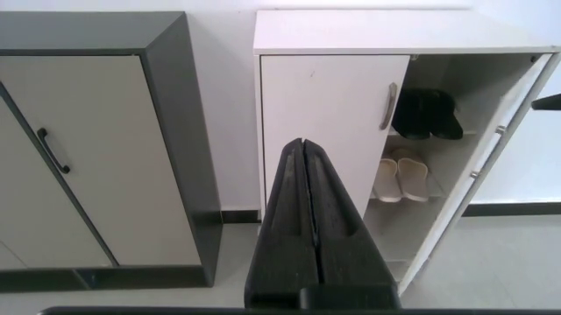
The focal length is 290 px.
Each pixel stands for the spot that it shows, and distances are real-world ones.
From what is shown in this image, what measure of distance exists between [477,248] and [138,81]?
1126 millimetres

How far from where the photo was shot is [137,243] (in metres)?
0.712

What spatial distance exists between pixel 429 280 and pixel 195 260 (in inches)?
28.49

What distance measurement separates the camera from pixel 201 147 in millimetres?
754

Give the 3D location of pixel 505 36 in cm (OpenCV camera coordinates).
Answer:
(38.1, -21.5, 47.9)

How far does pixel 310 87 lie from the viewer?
0.462 metres

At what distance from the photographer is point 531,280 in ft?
2.967

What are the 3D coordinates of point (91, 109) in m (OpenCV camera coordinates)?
(-0.317, -0.089, 0.473)

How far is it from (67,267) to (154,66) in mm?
658

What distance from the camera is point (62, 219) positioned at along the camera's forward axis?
0.643 metres

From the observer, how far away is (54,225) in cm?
65.5

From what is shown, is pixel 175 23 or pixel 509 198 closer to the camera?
pixel 175 23

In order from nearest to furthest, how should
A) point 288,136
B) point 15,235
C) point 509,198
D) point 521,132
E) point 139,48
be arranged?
point 139,48 → point 288,136 → point 15,235 → point 521,132 → point 509,198

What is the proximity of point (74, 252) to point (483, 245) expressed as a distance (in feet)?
4.137

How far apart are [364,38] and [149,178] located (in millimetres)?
481

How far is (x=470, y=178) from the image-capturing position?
650 millimetres

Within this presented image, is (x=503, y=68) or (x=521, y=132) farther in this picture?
(x=521, y=132)

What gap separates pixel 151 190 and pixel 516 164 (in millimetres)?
1102

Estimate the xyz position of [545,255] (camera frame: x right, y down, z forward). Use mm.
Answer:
(902, 314, 965)

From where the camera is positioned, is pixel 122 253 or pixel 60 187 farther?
pixel 122 253

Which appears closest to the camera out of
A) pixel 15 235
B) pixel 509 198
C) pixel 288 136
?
pixel 288 136

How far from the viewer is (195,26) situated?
2.093 ft

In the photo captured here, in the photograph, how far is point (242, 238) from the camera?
1.009 m
